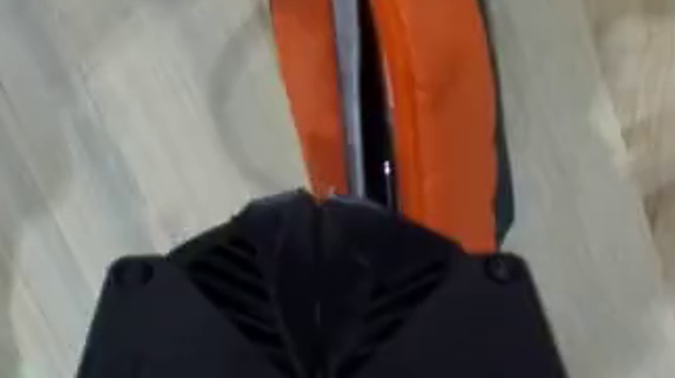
The scene depth at the bag at pixel (439, 67) is 10 inches.
The scene depth at the surface at (49, 282) is 16 inches.
Relative to the camera, the surface at (538, 99) is deeper than the surface at (379, 159) by 3 inches.
In terms of distance to the camera, between the surface at (49, 314) and the surface at (255, 136) the larger belongs to the surface at (49, 314).
Relative to the camera, the surface at (218, 124) sits at a depth of 15 inches.
The surface at (423, 36) is at a depth of 10 inches.
The Euclidean distance from the surface at (218, 124) to the surface at (49, 282) measures 5 inches.
